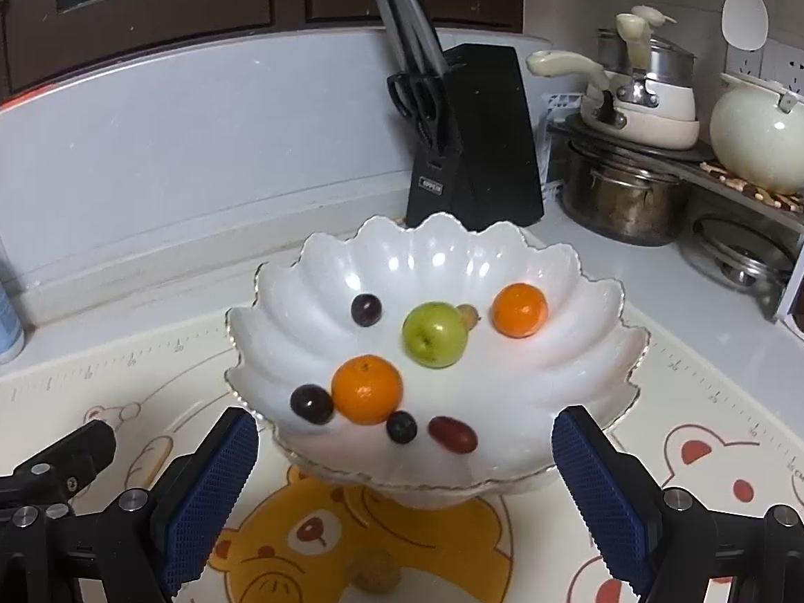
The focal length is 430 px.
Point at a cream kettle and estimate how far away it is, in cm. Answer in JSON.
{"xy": [742, 122], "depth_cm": 35.2}
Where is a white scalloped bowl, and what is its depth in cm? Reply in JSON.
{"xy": [507, 386], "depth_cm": 30.5}
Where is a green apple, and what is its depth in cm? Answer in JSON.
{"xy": [434, 330], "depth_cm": 29.8}
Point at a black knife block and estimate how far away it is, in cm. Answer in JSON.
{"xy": [480, 174], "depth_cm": 45.6}
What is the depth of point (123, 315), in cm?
38.8
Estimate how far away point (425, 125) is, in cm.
44.2
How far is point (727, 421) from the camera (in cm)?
26.3
